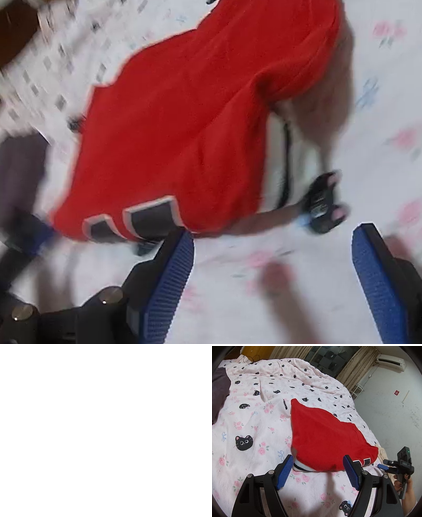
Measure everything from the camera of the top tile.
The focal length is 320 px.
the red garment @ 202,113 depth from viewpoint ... 23.6 cm.
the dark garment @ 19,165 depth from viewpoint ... 56.8 cm.
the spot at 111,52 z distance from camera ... 55.5 cm.
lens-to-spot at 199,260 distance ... 19.3 cm.
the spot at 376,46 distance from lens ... 15.8 cm.
